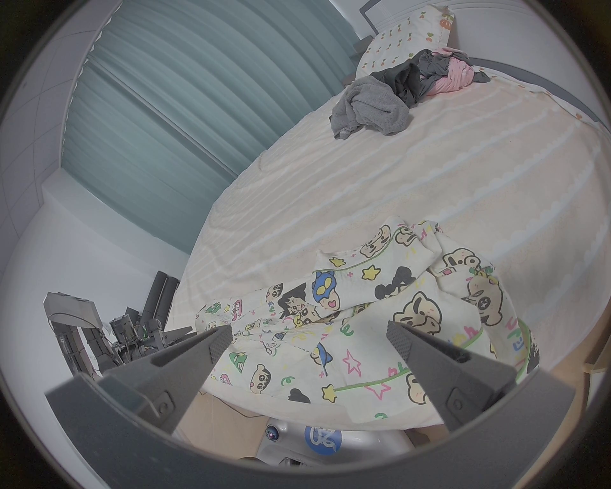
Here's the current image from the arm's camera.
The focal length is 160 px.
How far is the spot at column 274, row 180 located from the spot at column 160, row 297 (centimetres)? 233.7 centimetres
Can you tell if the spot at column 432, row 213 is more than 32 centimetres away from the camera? no
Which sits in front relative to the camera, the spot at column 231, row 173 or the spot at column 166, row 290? the spot at column 231, row 173
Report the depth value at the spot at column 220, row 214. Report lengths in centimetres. 101.0 centimetres
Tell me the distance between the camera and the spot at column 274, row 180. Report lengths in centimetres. 62.5 centimetres
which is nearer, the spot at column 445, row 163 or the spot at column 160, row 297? the spot at column 445, row 163
